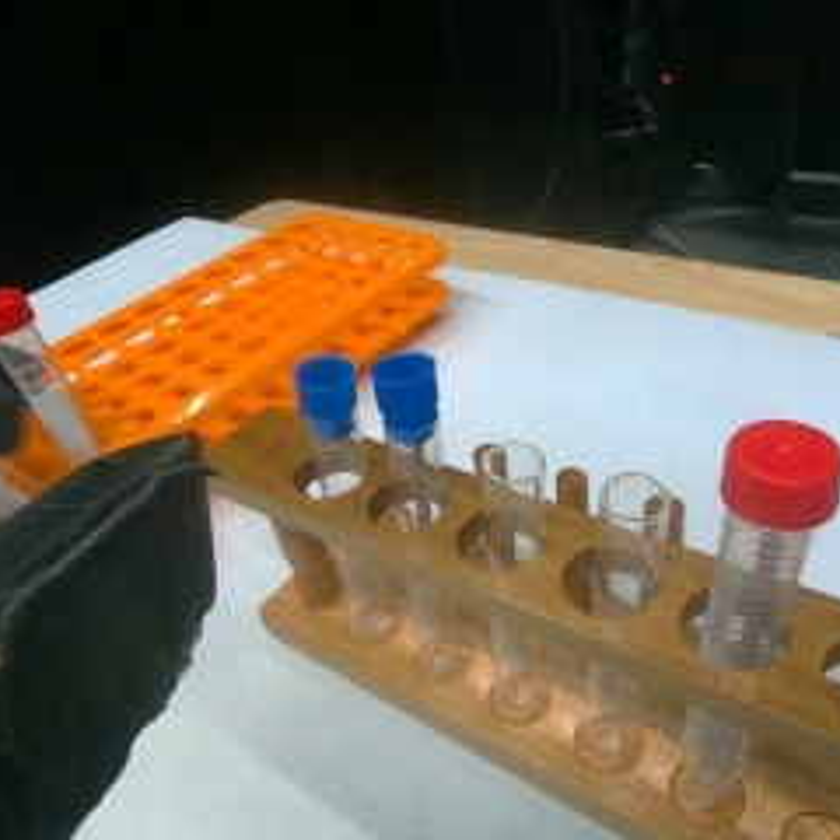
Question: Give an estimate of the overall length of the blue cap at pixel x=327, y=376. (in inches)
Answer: 0.8 in.

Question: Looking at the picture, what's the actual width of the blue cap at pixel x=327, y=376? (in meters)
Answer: 0.014 m.

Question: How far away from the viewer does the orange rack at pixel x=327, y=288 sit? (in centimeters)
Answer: 40.7 cm.

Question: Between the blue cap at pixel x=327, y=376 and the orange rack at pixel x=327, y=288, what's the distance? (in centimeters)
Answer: 22.4 cm.

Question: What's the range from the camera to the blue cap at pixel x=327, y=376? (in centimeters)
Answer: 19.7 cm.

